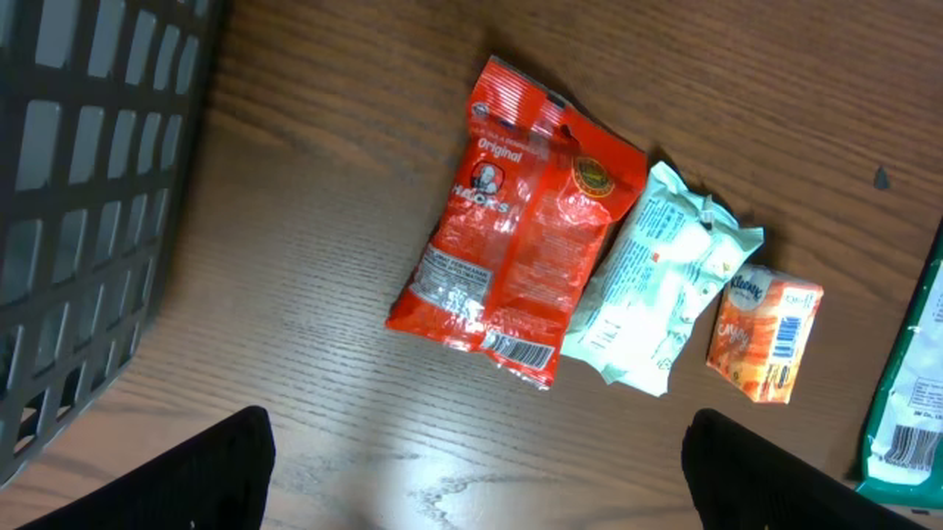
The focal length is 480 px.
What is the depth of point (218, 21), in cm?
25.3
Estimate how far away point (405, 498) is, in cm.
33.4
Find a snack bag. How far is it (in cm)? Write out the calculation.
Position in the image: (548, 184)
Edge pixels: (475, 351), (570, 105)
Span in the image = √((570 - 475)² + (351 - 105)²) = 264 px
Physical span ≈ 15.1 cm
Depth = focal length × physical span / span in the image = 480 × 15.1 / 264 = 27.5 cm
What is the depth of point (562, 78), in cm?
28.0
